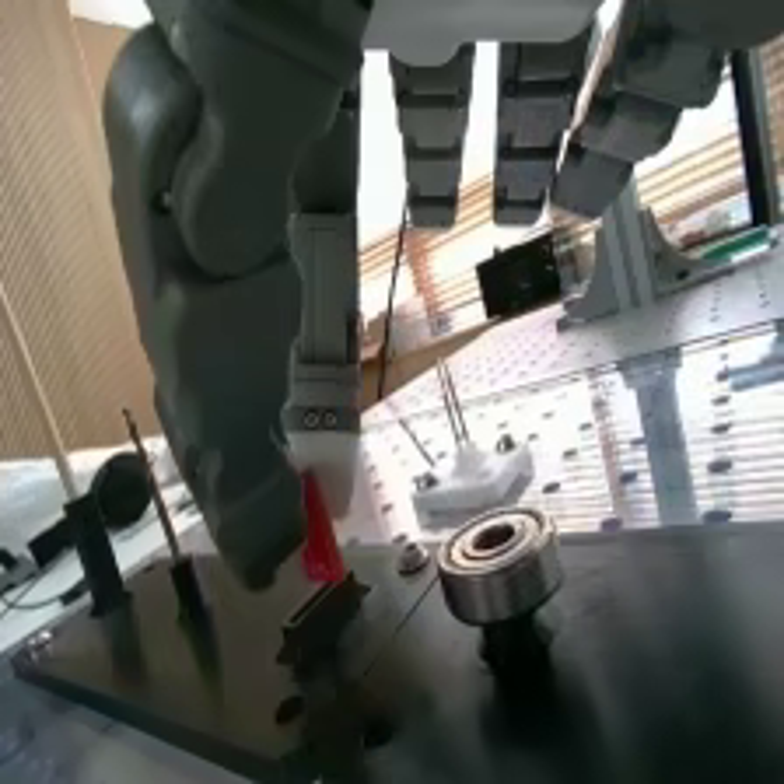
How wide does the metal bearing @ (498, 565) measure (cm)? 2.2 cm.
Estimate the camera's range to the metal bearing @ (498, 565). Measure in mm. 86 mm.
